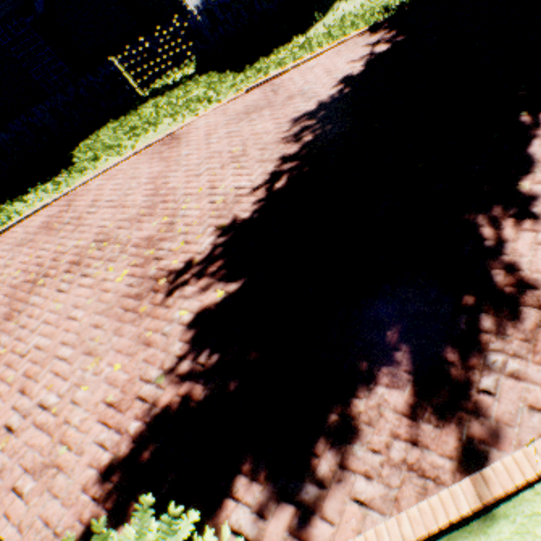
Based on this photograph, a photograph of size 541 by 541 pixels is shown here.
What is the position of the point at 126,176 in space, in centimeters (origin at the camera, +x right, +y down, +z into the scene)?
(-287, -200, 1104)

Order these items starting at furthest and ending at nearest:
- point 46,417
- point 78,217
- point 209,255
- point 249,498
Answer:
point 78,217, point 209,255, point 46,417, point 249,498

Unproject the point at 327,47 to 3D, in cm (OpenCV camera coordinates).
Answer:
(126, -500, 1095)

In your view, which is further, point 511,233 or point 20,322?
point 20,322

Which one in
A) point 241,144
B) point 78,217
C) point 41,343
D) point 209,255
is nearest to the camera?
point 209,255

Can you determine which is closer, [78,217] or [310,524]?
[310,524]

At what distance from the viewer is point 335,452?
151 inches

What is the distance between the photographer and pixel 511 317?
3817mm

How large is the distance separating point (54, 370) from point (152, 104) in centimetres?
944

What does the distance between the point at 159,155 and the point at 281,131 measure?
3350 millimetres

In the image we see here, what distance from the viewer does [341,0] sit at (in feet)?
42.6

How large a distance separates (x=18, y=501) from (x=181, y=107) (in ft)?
31.6

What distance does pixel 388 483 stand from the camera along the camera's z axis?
11.4 ft

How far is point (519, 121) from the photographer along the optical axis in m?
5.57

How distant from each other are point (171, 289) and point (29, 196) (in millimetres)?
8834

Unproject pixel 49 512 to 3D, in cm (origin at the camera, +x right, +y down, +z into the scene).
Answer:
(-181, 200, 507)

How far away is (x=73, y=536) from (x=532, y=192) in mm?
4356

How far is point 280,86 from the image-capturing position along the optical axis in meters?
10.6

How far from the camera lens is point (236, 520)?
12.8 feet

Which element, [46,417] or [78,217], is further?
[78,217]

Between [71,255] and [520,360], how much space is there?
7.69 metres

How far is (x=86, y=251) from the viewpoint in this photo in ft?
29.9

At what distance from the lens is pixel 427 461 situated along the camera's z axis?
11.3ft
